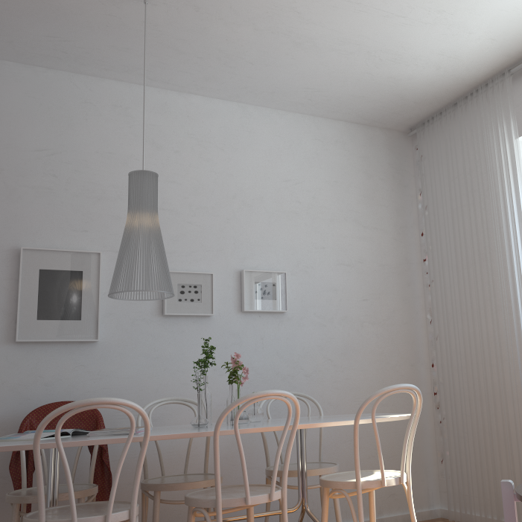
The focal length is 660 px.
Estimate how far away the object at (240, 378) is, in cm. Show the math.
Edges: (238, 353), (238, 399)
Real size ≈ 22.8 cm
Size in pixels = 399 - 353 = 46 px
Distance from the camera = focal length × real size / size in pixels = 660 × 22.8 / 46 = 327.1 cm
